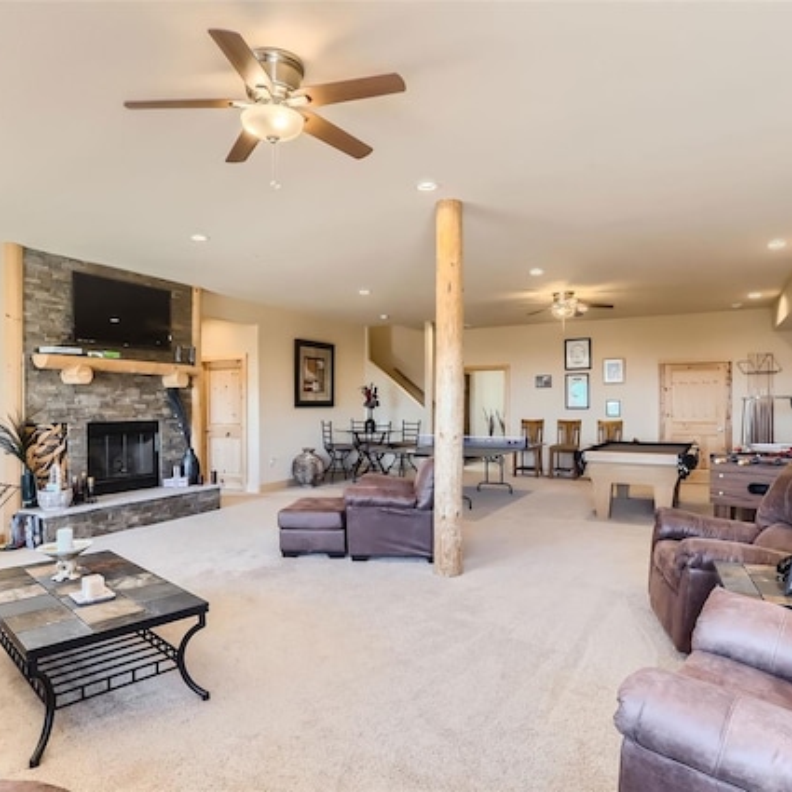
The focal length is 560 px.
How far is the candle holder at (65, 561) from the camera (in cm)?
290.6
